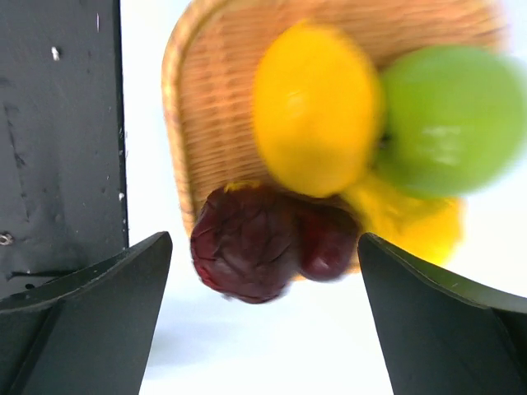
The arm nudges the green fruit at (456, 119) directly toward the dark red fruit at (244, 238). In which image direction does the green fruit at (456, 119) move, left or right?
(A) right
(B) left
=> B
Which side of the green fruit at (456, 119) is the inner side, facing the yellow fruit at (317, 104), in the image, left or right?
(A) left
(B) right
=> A
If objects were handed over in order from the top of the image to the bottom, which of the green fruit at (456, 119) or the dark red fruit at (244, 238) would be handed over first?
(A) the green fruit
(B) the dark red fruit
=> A
